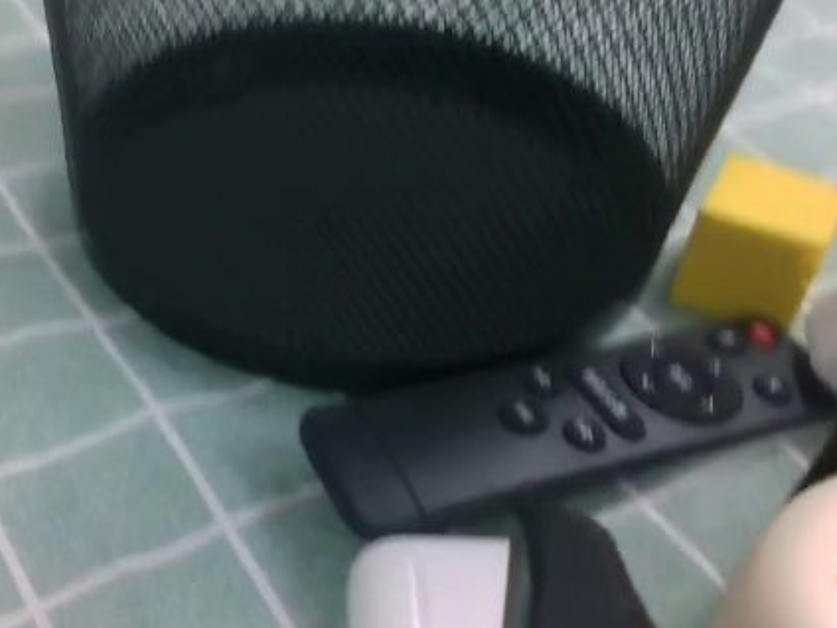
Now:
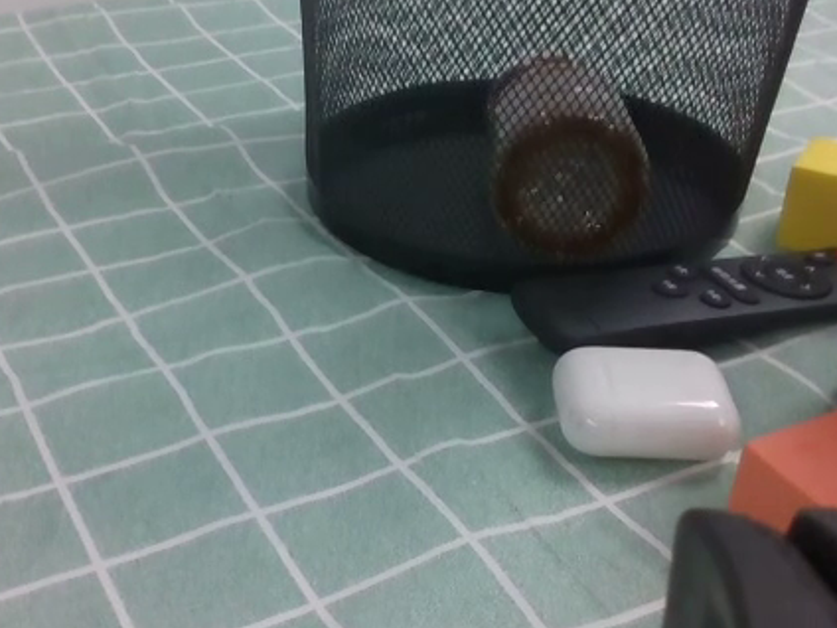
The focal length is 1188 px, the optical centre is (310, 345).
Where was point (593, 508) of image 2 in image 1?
out of view
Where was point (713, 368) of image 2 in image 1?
hidden
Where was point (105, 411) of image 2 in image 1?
out of view
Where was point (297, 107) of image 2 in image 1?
[46, 38]
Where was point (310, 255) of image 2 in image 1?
[26, 323]
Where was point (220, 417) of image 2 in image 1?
out of view
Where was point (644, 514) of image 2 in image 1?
out of view
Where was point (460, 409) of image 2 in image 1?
out of view
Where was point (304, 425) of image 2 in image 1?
out of view
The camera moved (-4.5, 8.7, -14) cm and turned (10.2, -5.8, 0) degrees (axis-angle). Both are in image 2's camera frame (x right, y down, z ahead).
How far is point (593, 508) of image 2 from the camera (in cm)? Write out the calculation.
Match in image 1: out of view, so can't triangulate
Depth by eye ≈ 34.7 cm
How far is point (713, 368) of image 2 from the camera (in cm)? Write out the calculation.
Match in image 1: hidden, so can't triangulate
Depth by eye ≈ 36.8 cm
